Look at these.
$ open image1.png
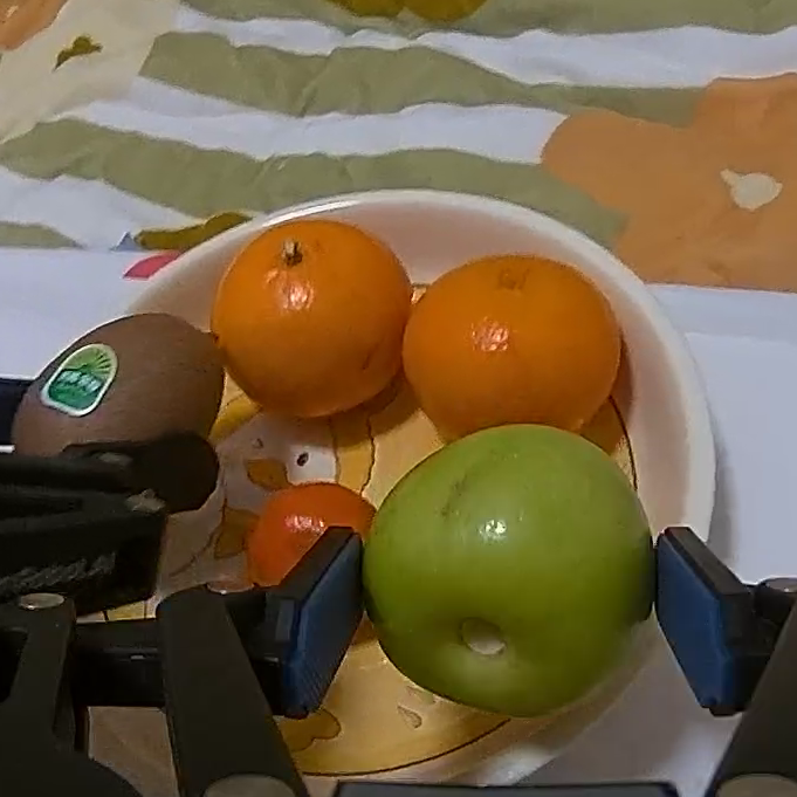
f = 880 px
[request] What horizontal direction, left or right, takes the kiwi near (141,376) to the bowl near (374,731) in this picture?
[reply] right
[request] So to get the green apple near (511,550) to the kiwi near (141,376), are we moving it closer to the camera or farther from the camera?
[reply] farther
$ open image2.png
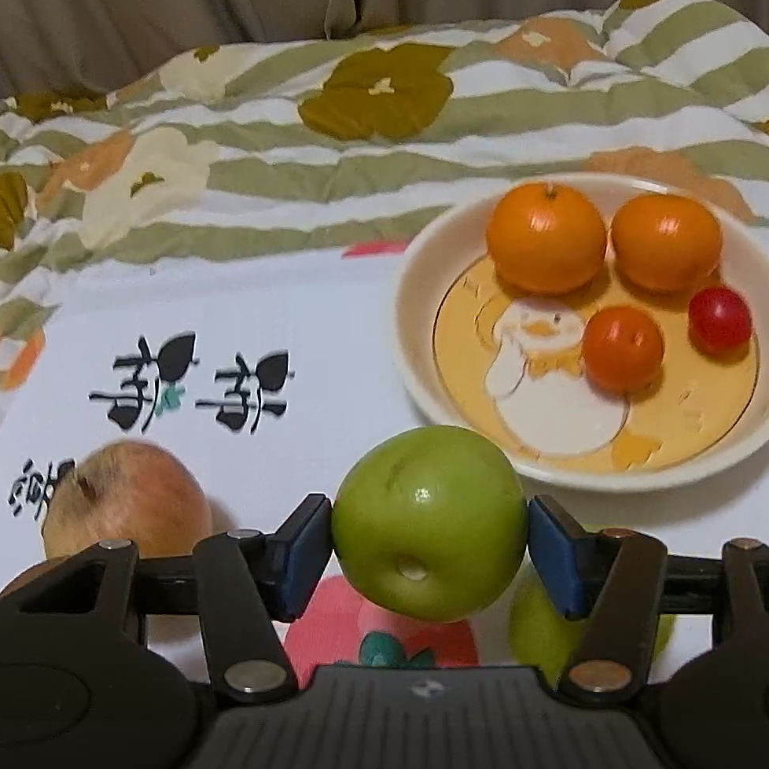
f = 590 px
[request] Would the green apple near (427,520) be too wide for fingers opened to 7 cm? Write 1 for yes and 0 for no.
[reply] 0
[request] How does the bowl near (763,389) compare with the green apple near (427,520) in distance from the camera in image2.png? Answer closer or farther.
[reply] farther
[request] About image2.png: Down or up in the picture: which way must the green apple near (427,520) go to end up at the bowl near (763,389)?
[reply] up
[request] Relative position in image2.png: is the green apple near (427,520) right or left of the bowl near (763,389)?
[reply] left
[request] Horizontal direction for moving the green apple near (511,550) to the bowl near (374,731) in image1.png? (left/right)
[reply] left
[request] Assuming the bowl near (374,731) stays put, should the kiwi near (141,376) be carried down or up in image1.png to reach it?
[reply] down
